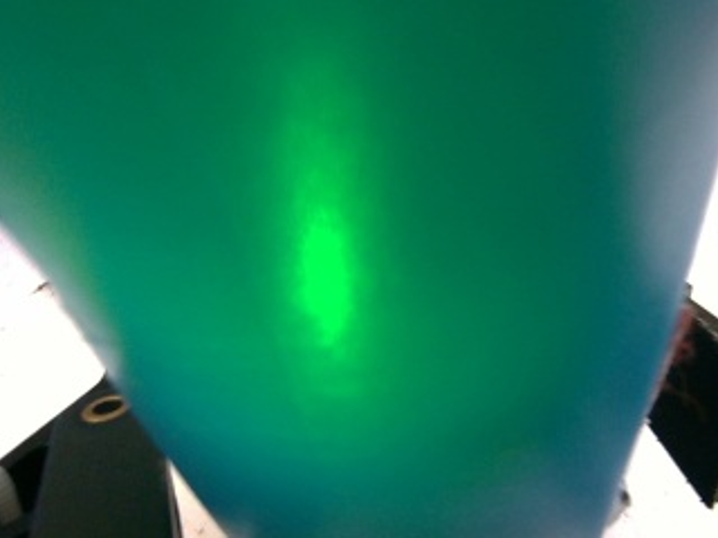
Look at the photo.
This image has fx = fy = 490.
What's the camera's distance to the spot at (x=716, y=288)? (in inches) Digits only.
6.4

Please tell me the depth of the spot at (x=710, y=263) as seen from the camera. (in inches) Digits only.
6.7

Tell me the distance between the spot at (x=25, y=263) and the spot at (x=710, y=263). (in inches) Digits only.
12.1

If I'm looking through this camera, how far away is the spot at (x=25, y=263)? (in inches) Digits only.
10.1

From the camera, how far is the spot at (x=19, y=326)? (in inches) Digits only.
8.7

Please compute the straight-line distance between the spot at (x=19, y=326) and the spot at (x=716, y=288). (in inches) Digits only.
11.0

